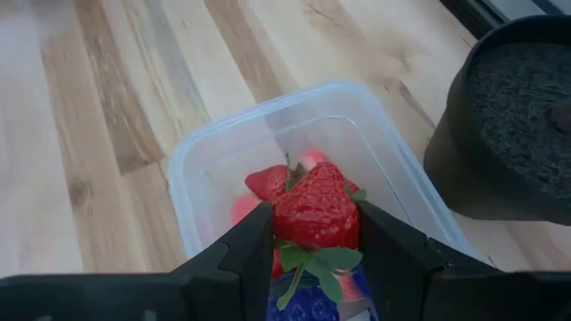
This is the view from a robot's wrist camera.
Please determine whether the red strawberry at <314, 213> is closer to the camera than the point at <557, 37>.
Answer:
Yes.
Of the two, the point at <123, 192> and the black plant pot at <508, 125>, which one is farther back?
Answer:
The point at <123, 192>.
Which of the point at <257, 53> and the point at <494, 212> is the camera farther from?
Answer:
The point at <257, 53>.
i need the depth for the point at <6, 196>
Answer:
About 24.0 cm.
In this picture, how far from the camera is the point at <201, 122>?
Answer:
About 26.1 cm.
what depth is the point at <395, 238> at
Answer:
About 7.3 cm.
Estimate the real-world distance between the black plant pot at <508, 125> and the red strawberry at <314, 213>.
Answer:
About 14.0 cm.
